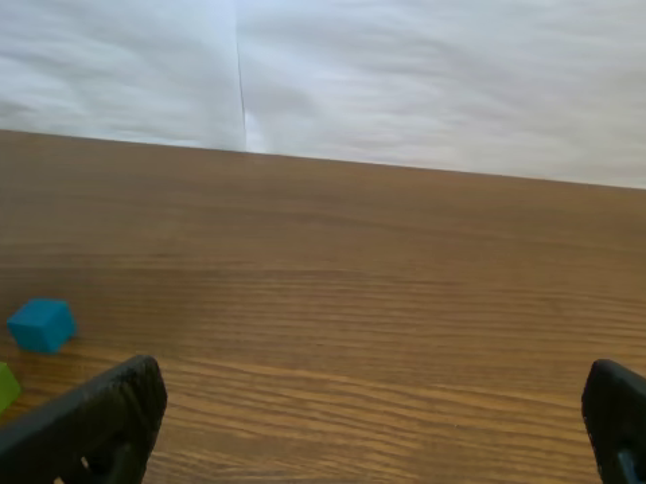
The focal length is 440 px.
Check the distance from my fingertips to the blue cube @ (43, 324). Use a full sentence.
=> The distance from the fingertips to the blue cube @ (43, 324) is 11.9 inches.
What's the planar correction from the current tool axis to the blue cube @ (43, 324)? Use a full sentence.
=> To line the gripper up with the blue cube @ (43, 324) in its own frame, it should move 8.9 inches to the left and 4.5 inches down.
